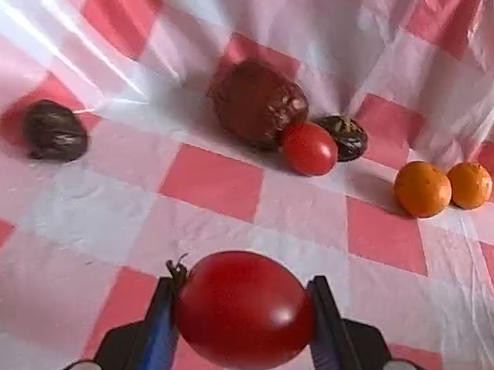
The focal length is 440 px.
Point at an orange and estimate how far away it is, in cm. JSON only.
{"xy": [423, 187], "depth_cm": 27.5}
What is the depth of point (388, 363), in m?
0.08
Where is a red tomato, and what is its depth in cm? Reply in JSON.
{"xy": [245, 313], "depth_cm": 10.1}
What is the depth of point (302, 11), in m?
0.29
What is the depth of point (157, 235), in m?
0.21
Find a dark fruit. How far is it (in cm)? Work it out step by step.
Position in the image: (352, 140)
Opposite edges: (333, 115), (359, 157)
Apparent size = √((359 − 333)² + (157 − 115)²) = 49 px
Real size ≈ 3.6 cm
Distance from the camera = focal length × real size ÷ apparent size = 440 × 3.6 ÷ 49 = 32.3 cm
